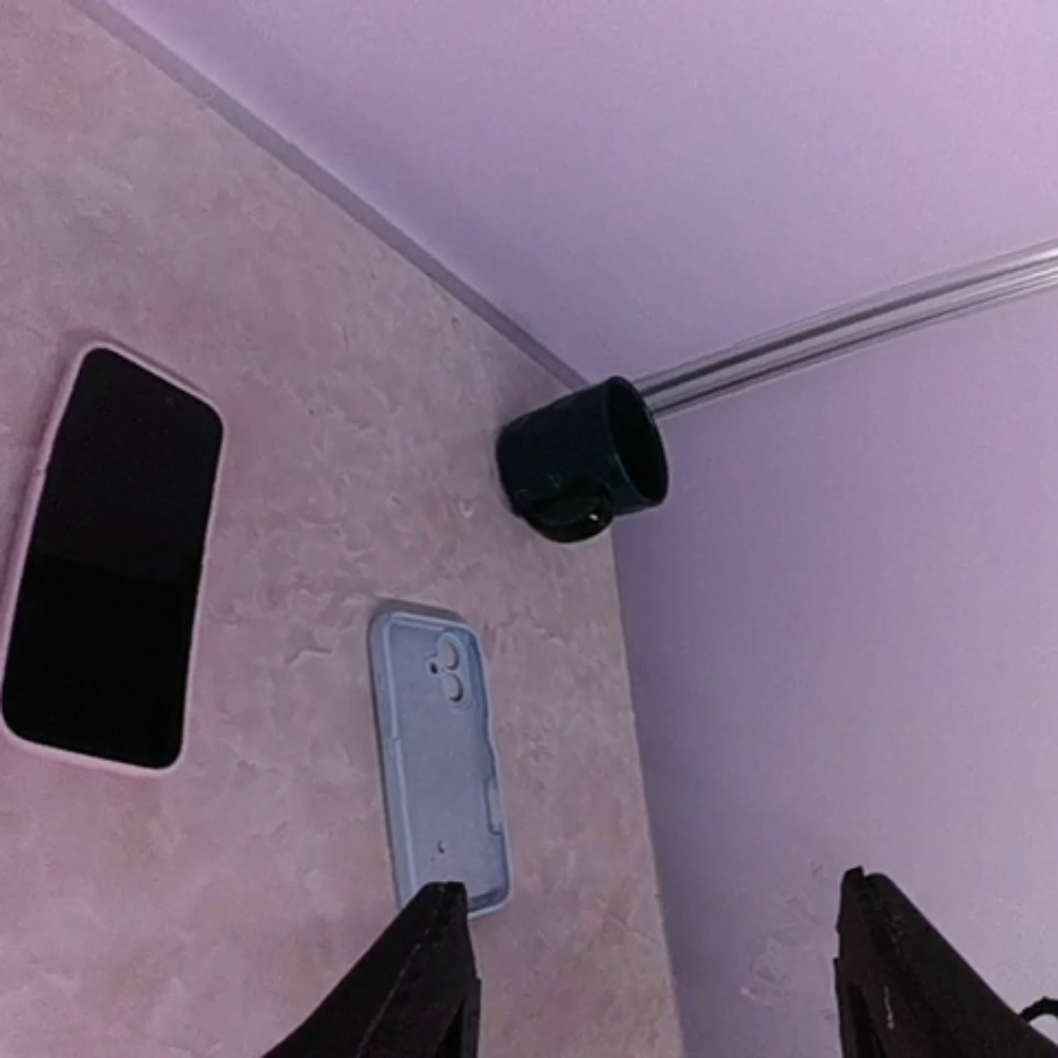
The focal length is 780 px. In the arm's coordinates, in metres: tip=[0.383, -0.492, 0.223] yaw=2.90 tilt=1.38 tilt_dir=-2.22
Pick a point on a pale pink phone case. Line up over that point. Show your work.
Pale pink phone case: at (67, 384)
Spot straight below the gripper: (29, 895)
Offset right in the picture ~ -0.060 m, after correcting for the viewing angle (in raw pixels, the point is right of the landing spot)
Offset up in the picture ~ 0.162 m
Picture right, in the arm's axes = (cos(yaw), sin(yaw)) = (cos(2.90), sin(2.90)) = (-0.971, 0.239)
Picture up, in the arm's axes = (-sin(yaw), cos(yaw)) = (-0.239, -0.971)
Move = offset right * picture right + offset up * picture up = -0.060 * (-0.971, 0.239) + 0.162 * (-0.239, -0.971) = (0.020, -0.172) m
Goal = tip + move = (0.383, -0.492) + (0.020, -0.172) = (0.403, -0.664) m
Distance to move = sqrt(0.020**2 + (-0.172)**2) = 0.173 m
Lined up before moving (within 0.02 m)? 0.173 >= 0.02, so no
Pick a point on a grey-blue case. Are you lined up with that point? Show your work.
Grey-blue case: at (426, 651)
Spot straight below the gripper: (29, 895)
Offset right in the picture ~ 0.158 m
Offset up in the picture ~ 0.172 m
Picture right, in the arm's axes = (cos(yaw), sin(yaw)) = (cos(2.90), sin(2.90)) = (-0.971, 0.239)
Picture up, in the arm's axes = (-sin(yaw), cos(yaw)) = (-0.239, -0.971)
Move = offset right * picture right + offset up * picture up = 0.158 * (-0.971, 0.239) + 0.172 * (-0.239, -0.971) = (-0.195, -0.129) m
Goal = tip + move = (0.383, -0.492) + (-0.195, -0.129) = (0.188, -0.621) m
Distance to move = sqrt((-0.195)**2 + (-0.129)**2) = 0.234 m
Lined up (within 0.02 m)? 0.234 >= 0.02, so no
